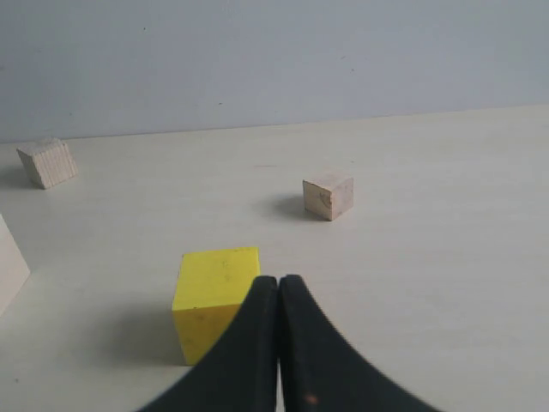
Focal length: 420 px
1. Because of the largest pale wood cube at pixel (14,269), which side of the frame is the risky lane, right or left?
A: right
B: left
B
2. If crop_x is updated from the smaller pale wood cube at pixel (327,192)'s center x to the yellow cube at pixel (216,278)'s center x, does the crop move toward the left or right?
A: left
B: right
A
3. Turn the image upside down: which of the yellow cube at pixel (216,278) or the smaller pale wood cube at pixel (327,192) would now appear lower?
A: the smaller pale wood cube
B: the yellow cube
A
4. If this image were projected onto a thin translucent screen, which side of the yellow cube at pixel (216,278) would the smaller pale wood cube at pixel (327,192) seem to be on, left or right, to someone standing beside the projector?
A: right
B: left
A
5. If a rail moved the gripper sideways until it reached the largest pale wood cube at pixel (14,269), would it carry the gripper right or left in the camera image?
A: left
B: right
A
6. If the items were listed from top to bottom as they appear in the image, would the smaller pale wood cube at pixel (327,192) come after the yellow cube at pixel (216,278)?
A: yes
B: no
B
